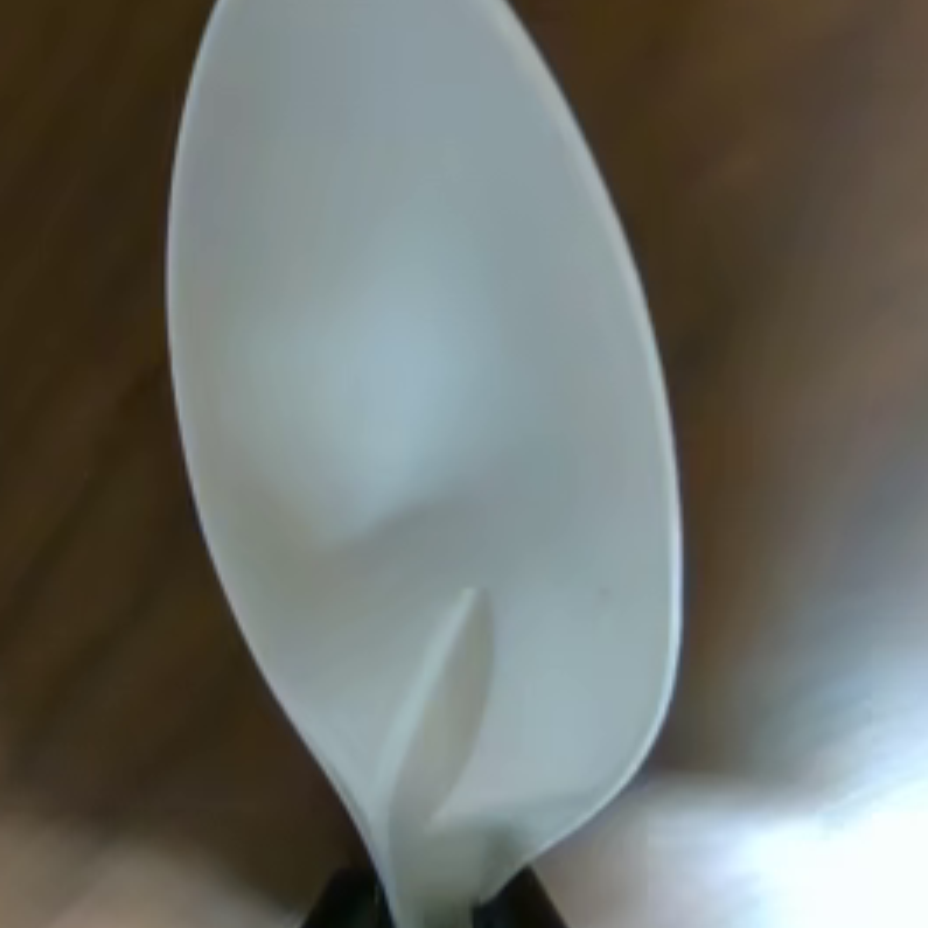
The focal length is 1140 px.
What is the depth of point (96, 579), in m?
0.09
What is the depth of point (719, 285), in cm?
7.8
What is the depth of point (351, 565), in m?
0.09
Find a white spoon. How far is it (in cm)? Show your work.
Pixel: (418, 383)
Endpoints: (221, 575), (674, 484)
Apparent size = √((674 - 221)² + (575 - 484)²) = 462 px
True size ≈ 3.5 cm
Depth = focal length · true size / apparent size = 1140 · 3.5 / 462 = 8.6 cm
